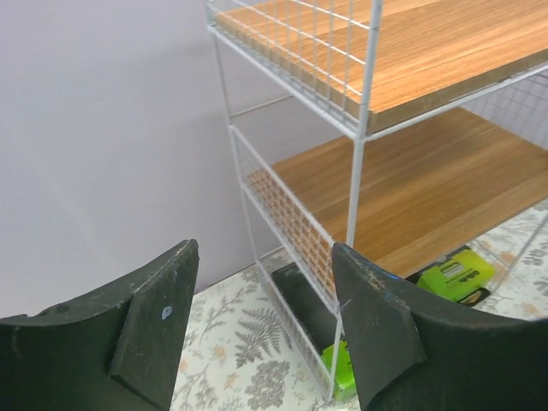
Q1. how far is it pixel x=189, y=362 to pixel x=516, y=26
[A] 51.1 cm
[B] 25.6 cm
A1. A

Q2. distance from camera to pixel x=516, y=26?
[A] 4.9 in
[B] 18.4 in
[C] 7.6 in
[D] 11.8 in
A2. C

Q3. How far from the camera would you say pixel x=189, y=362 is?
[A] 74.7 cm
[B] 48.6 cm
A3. B

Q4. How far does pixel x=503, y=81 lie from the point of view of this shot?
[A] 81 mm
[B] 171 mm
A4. B

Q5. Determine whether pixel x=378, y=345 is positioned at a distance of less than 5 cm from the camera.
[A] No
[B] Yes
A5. A

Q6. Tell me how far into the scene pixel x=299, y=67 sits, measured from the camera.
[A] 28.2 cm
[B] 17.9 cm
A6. B

